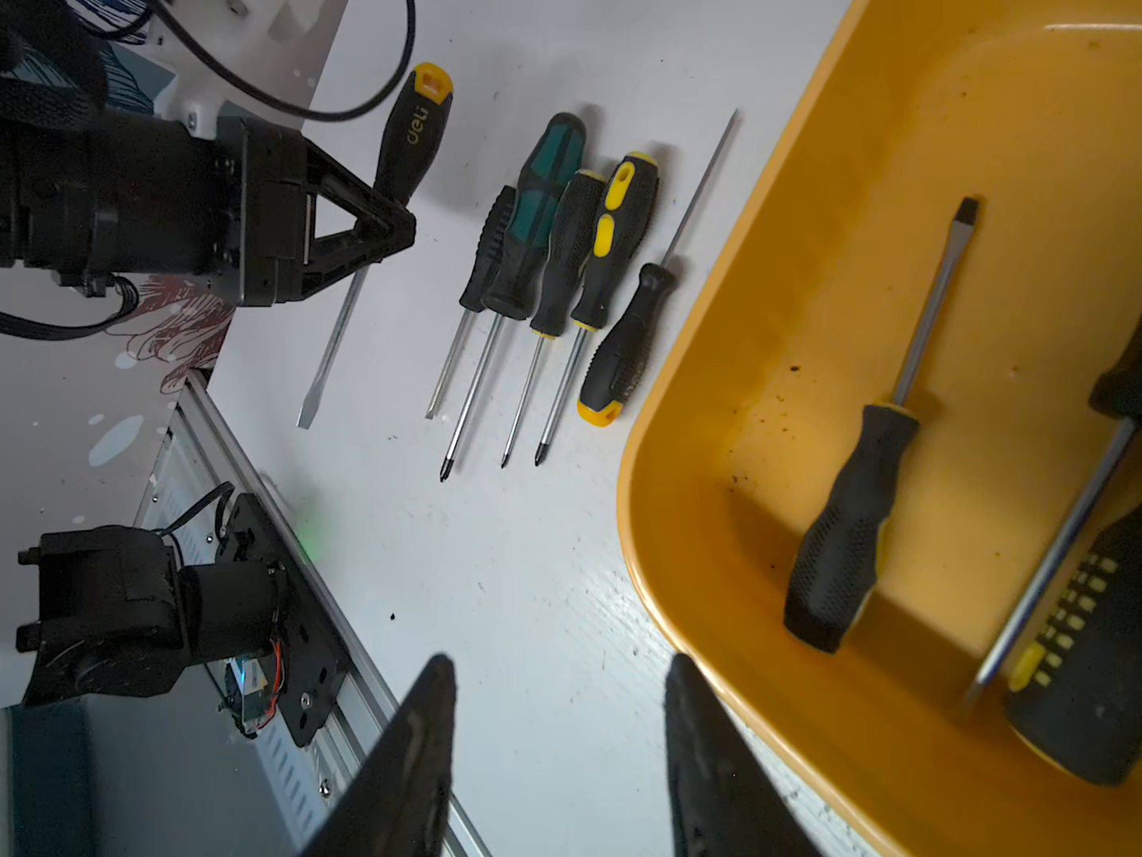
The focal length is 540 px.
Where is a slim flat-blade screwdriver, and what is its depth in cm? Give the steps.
Location: (876, 462)
Edge pixels: (807, 643), (979, 212)
Span in pixels = √((979 - 807)² + (643 - 212)²) = 464 px
True span ≈ 15.2 cm
Depth = focal length · true span / span in pixels = 540 · 15.2 / 464 = 17.7 cm
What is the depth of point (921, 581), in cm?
18.3
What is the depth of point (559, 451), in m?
0.284
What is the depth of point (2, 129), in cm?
15.2
